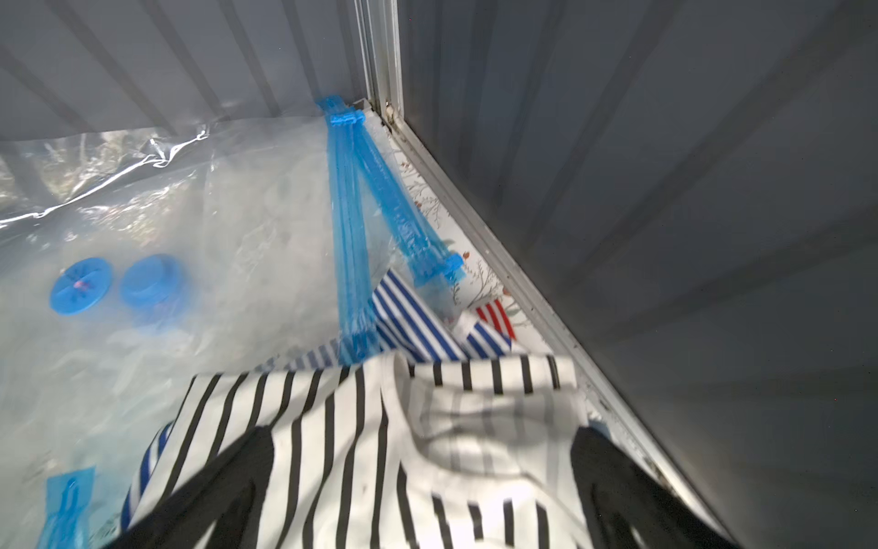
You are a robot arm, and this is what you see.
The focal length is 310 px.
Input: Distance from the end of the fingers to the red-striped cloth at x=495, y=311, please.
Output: 0.20 meters.
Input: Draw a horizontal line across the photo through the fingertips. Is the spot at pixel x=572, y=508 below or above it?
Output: Below.
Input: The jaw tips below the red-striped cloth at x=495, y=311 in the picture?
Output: Yes.
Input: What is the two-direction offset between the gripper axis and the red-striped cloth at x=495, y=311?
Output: Right 0.06 meters; down 0.07 meters.
